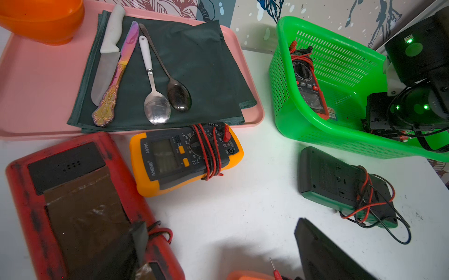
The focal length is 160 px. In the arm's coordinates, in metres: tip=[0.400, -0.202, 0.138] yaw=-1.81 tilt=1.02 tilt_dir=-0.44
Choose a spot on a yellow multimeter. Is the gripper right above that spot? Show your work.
Yellow multimeter: at (167, 158)
Going straight down, the gripper lands at: (191, 229)
Error right in the picture ≈ -0.041 m
Error up in the picture ≈ 0.067 m
Picture right, in the arm's axes = (cos(yaw), sin(yaw)) = (cos(-1.81), sin(-1.81)) = (-0.237, -0.972)
Picture up, in the arm's axes = (-sin(yaw), cos(yaw)) = (0.972, -0.237)
Move = error right * picture right + error up * picture up = -0.041 * (-0.237, -0.972) + 0.067 * (0.972, -0.237) = (0.075, 0.024) m
Goal = tip + move = (0.400, -0.202) + (0.075, 0.024) = (0.475, -0.178) m
Distance to move = sqrt(0.075^2 + 0.024^2) = 0.079 m
Lined up (within 0.02 m)? 0.079 >= 0.02, so no
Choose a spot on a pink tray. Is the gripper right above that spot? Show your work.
Pink tray: at (41, 70)
Going straight down, the gripper lands at: (191, 229)
Error right in the picture ≈ -0.232 m
Error up in the picture ≈ 0.184 m
Picture right, in the arm's axes = (cos(yaw), sin(yaw)) = (cos(-1.81), sin(-1.81)) = (-0.237, -0.972)
Picture up, in the arm's axes = (-sin(yaw), cos(yaw)) = (0.972, -0.237)
Move = error right * picture right + error up * picture up = -0.232 * (-0.237, -0.972) + 0.184 * (0.972, -0.237) = (0.234, 0.182) m
Goal = tip + move = (0.400, -0.202) + (0.234, 0.182) = (0.634, -0.020) m
Distance to move = sqrt(0.234^2 + 0.182^2) = 0.296 m
Lined up (within 0.02 m)? 0.296 >= 0.02, so no
